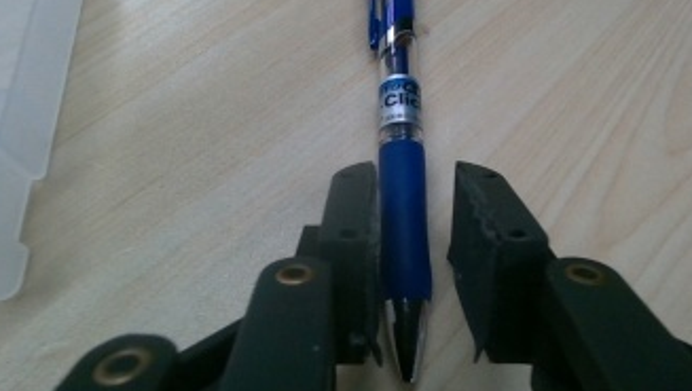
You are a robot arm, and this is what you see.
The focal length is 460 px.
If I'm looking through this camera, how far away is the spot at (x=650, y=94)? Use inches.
5.4 inches
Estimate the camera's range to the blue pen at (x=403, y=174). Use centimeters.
9.7 centimeters
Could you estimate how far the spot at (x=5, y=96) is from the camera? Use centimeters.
12.7 centimeters
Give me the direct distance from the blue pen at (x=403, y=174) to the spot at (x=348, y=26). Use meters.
0.068 meters
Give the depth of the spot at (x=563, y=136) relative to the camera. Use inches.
5.1 inches
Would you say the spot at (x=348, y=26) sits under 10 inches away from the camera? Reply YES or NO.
YES
